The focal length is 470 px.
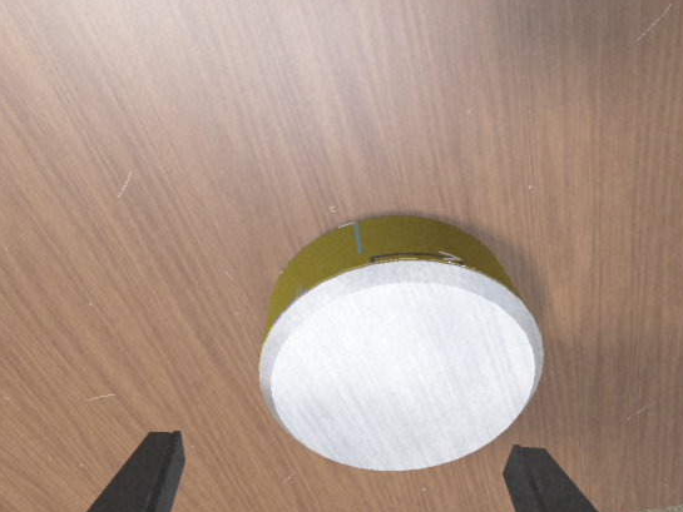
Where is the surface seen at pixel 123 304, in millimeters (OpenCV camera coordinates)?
(-78, 17, 164)

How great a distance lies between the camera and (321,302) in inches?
4.88

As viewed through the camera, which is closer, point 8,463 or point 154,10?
point 154,10

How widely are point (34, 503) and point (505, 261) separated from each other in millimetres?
245

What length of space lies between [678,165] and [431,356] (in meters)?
0.094

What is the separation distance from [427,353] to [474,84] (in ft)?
0.248

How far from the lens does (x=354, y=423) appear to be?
0.484ft

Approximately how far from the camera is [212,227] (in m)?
0.149

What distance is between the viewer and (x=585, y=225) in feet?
0.506

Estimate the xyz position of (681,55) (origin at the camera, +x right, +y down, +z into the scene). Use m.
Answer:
(0.090, -0.053, 0.128)

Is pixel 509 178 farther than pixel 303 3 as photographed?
Yes

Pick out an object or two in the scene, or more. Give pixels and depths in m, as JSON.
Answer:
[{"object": "can", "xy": [397, 344], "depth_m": 0.131}]

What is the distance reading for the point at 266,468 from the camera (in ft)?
0.703

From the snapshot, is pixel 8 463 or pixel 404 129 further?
pixel 8 463

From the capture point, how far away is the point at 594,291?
0.551 feet

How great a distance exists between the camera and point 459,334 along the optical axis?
0.427 feet

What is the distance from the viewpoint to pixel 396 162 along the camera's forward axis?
0.460ft

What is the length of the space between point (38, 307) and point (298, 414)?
10.2 cm
